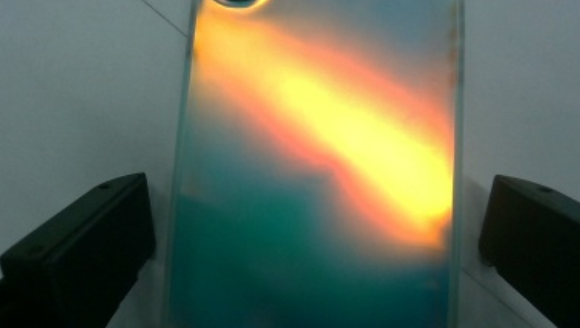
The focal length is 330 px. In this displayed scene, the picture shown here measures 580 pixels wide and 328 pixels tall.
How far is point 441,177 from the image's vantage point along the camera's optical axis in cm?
9.5

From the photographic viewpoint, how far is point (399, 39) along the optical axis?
0.10 meters

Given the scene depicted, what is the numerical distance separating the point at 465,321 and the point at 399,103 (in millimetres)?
64

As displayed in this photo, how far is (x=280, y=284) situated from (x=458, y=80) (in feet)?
0.26

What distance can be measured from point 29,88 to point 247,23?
6.8 cm

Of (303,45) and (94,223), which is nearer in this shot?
(94,223)

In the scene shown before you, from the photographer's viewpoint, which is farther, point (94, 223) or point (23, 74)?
point (23, 74)

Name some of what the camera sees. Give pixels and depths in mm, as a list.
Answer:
- phone (321, 177): 95 mm

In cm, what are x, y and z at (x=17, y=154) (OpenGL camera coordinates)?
(-8.0, 0.3, -9.6)

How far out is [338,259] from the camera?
0.280 ft

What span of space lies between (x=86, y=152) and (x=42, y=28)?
1.63 inches

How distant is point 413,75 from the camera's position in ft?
0.33

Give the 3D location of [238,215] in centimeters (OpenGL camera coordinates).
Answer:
(-1.4, -1.4, -9.4)

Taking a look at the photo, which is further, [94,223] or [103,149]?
[103,149]

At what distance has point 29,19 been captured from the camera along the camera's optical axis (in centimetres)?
10.0

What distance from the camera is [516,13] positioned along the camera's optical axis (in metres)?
0.10

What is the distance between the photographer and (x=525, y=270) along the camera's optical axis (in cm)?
7.1

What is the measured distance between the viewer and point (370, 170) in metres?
0.10
